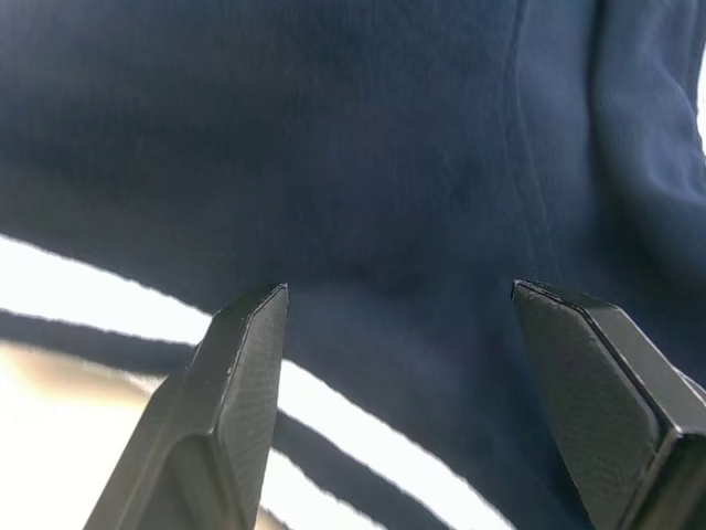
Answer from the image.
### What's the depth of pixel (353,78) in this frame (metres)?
0.092 metres.

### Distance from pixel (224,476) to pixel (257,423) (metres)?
0.014 metres.

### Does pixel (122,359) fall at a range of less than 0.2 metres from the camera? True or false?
True.

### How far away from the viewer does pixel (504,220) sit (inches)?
4.4 inches.

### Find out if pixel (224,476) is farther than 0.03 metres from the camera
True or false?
True.

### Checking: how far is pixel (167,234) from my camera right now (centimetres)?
9.5 centimetres.

